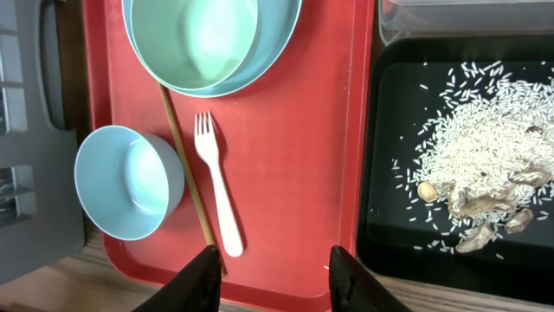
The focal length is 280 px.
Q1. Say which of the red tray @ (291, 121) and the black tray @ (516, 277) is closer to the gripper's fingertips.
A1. red tray

